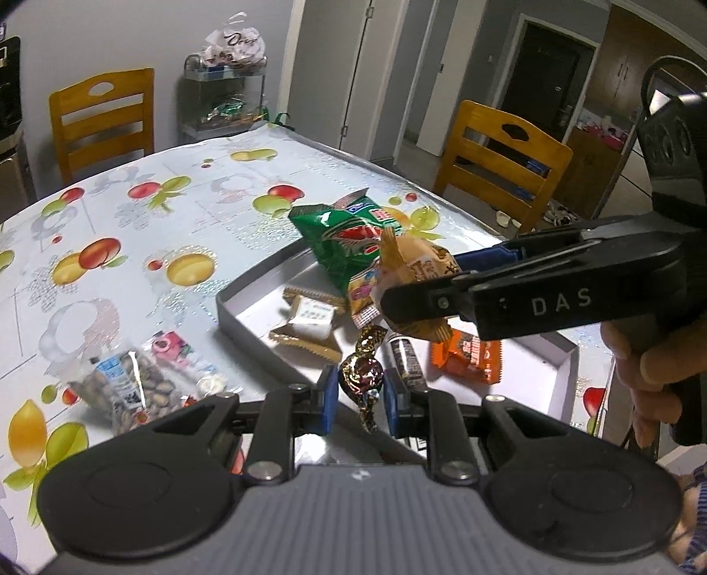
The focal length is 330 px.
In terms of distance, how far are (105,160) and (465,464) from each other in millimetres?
1426

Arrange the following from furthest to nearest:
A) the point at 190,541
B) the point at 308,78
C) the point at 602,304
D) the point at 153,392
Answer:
the point at 308,78
the point at 153,392
the point at 602,304
the point at 190,541

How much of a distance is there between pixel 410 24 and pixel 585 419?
257.1 cm

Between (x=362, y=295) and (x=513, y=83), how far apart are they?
4113mm

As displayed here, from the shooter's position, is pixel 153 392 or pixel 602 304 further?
pixel 153 392

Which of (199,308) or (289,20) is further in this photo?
(289,20)

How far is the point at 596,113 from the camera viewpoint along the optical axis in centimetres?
232.6

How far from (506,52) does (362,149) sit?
236.4 cm

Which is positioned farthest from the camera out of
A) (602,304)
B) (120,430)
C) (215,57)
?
(215,57)

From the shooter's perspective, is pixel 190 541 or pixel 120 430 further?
pixel 120 430

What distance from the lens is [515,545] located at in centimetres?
3.4

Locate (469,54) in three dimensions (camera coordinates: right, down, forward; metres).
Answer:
(1.076, -2.350, 2.428)

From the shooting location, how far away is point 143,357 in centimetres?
22.6

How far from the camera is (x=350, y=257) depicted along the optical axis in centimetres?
30.4

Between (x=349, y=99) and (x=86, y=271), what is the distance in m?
2.463

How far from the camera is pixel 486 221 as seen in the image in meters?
2.302

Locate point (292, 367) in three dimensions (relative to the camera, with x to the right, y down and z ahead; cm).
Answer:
(-4.6, 5.0, 22.3)

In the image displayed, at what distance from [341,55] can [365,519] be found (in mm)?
2725

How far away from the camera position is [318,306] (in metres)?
0.275

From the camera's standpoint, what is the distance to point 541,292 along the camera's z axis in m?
0.095

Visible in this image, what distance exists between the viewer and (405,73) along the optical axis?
2101mm

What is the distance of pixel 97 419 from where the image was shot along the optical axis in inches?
7.21

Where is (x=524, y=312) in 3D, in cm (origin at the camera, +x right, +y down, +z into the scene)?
(5.5, 0.5, 9.9)
